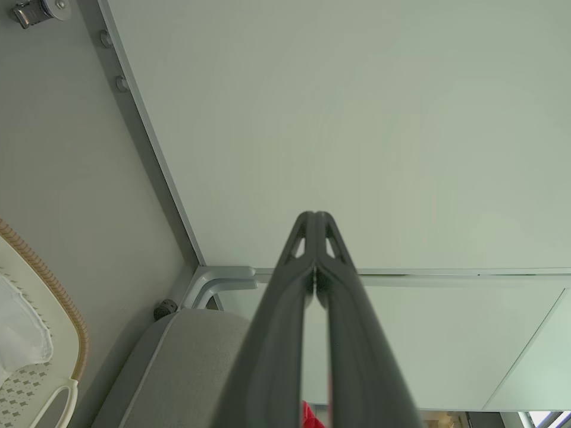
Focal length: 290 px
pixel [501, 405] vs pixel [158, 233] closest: pixel [158, 233]
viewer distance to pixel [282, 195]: 74.6 cm
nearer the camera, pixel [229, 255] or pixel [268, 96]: pixel [268, 96]
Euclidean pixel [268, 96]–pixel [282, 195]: 24.5 cm
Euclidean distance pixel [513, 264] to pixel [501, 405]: 87.2 cm
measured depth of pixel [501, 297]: 83.0 cm
